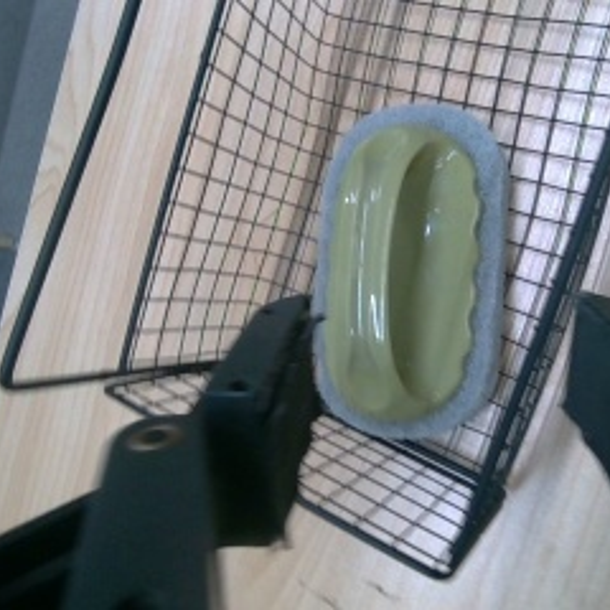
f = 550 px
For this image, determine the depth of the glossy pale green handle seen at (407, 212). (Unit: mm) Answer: 200 mm
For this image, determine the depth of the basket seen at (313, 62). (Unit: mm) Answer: 267 mm
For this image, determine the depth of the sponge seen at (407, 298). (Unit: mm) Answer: 203 mm
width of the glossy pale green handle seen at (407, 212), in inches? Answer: 2.1 in
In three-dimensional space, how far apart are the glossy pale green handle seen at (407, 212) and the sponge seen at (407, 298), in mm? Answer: 31 mm
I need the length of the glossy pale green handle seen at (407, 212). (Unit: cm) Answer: 11.0 cm
